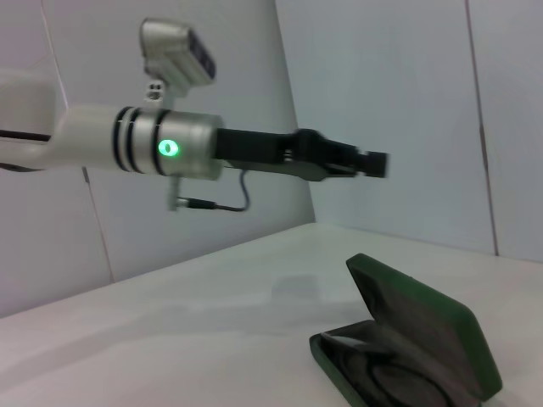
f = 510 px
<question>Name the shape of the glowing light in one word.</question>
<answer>Round</answer>
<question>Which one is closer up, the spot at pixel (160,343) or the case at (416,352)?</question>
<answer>the case at (416,352)</answer>
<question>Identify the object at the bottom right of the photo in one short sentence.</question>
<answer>It is an open hinged case.</answer>
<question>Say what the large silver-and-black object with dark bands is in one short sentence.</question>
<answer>It is a robot arm.</answer>
